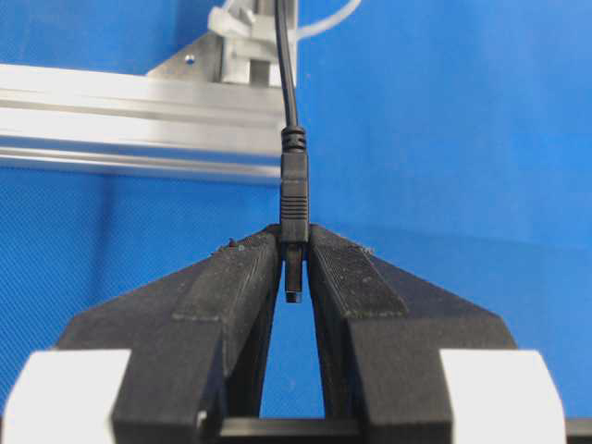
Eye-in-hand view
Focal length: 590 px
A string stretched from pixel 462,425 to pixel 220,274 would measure 5.1 centimetres.
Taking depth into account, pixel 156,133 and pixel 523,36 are 19.0 centimetres apart.
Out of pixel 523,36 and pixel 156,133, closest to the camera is pixel 156,133.
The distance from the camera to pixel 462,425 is 6.2 centimetres.
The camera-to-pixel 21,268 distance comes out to 21.5 centimetres.
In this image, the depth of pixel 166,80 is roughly 21.9 centimetres.
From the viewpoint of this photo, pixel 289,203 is 15.2 centimetres away.
